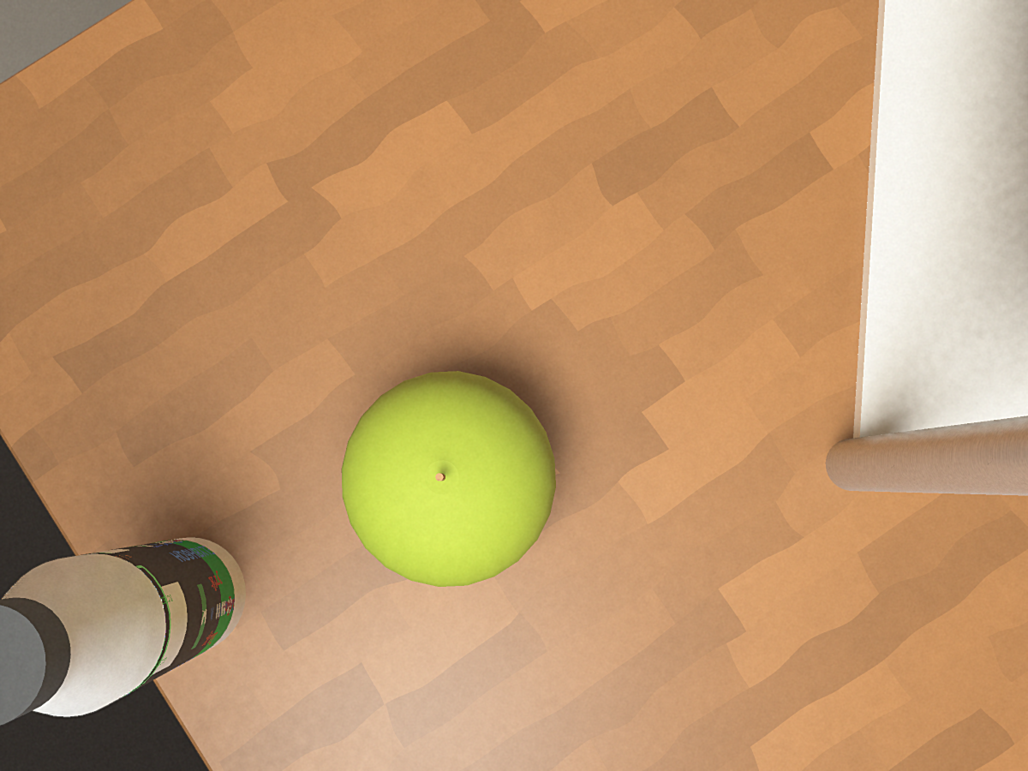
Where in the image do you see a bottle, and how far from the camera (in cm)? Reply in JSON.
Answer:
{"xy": [112, 623], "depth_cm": 26.0}

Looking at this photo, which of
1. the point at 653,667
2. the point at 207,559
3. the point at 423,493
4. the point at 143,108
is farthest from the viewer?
the point at 143,108

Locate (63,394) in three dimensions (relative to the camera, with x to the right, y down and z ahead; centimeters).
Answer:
(-18.5, 0.4, 38.0)

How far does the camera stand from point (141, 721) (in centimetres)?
65.2

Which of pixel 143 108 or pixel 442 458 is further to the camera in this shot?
pixel 143 108

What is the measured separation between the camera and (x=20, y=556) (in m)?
0.64

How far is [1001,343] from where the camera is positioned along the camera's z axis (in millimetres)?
374

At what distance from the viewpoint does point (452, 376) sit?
0.33m

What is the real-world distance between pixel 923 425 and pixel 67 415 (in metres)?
0.35

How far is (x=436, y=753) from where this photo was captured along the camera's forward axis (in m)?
0.36

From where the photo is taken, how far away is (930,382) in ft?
1.22

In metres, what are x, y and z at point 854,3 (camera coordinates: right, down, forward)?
(0.146, -0.164, 0.397)

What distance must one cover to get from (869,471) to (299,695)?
0.23 m

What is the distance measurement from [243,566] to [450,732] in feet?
0.35

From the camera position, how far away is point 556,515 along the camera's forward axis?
37.4 centimetres

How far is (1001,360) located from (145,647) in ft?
1.09

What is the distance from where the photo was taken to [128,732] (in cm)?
62.9

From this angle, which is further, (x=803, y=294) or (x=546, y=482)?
(x=803, y=294)
